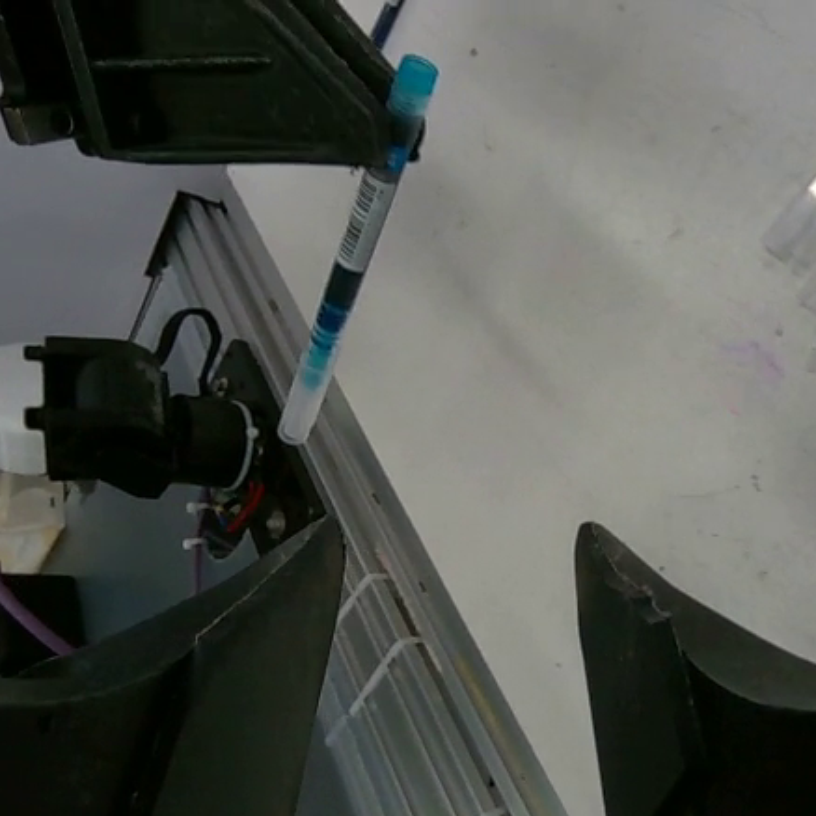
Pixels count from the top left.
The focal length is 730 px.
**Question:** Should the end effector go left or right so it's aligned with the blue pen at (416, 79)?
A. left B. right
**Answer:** A

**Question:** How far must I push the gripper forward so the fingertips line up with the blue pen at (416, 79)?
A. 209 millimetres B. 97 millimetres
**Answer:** B

